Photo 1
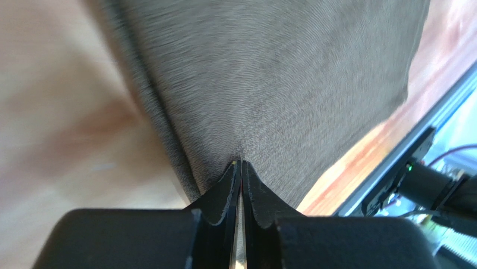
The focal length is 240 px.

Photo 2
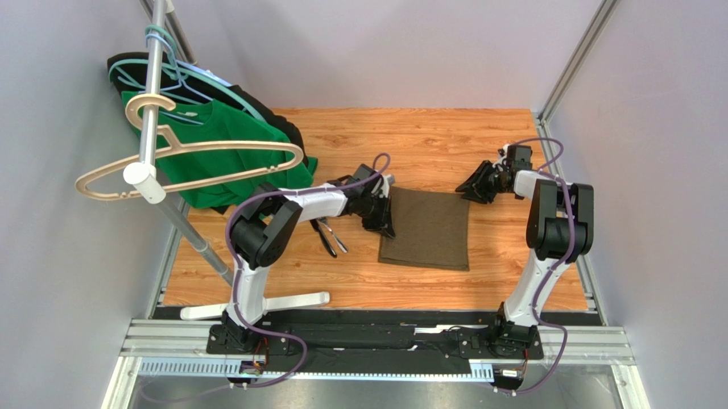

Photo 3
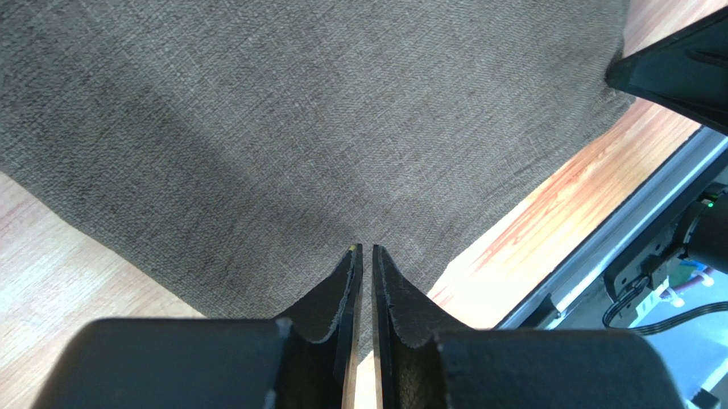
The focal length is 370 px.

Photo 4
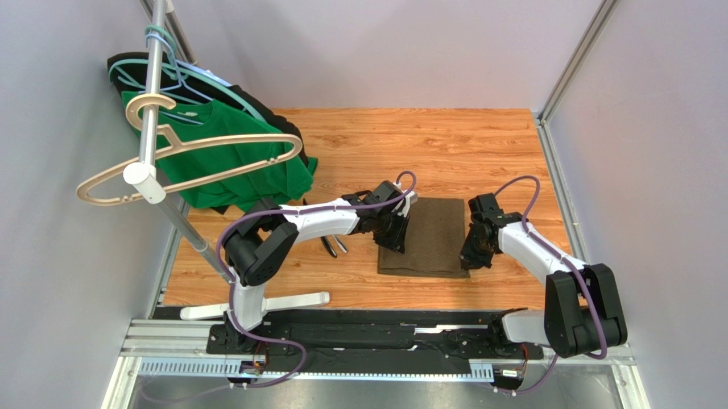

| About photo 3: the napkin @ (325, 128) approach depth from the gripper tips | 31 mm |
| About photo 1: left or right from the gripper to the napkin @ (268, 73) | right |
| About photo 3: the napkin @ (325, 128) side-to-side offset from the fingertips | left by 16 mm |
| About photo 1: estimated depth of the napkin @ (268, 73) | 138 mm |
